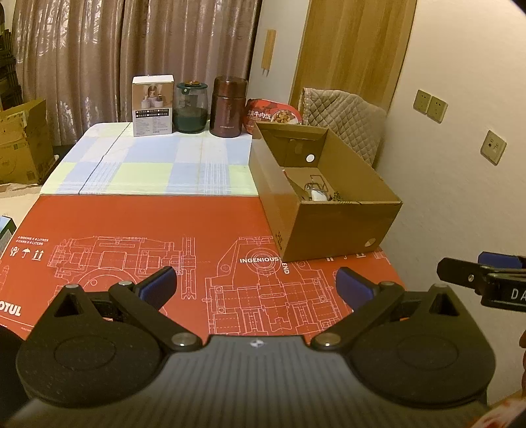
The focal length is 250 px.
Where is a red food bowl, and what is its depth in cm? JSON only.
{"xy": [273, 113], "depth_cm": 78.7}
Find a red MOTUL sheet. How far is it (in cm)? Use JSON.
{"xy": [131, 247], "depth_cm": 38.6}
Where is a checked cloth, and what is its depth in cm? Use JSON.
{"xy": [157, 164], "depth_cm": 60.1}
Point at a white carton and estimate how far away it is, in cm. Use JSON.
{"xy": [152, 105], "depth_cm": 66.7}
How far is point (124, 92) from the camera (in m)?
1.313
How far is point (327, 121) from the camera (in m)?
0.893
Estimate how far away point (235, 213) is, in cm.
50.5
